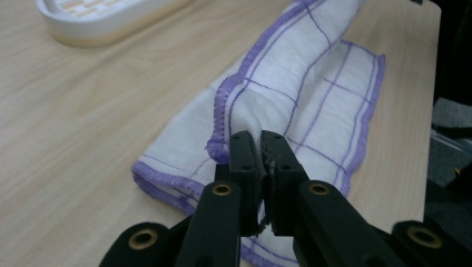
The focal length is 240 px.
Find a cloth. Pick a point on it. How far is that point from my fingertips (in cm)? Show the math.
Where the fingertips would meet: at (256, 149), depth ~ 11.4 cm
Cloth: at (297, 90), depth ~ 16.7 cm
Forward = object depth - fingertip depth = 16.7 - 11.4 = 5.3 cm
Right of the fingertips ~ 3.3 cm
Down from the fingertips ~ -3.7 cm
Straight-line distance = sqrt(forward**2 + right**2 + down**2) = sqrt(5.3**2 + 3.3**2 + (-3.7)**2) = 7.3 cm
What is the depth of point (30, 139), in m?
0.155
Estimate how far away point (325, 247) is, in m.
0.053
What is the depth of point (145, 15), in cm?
24.1
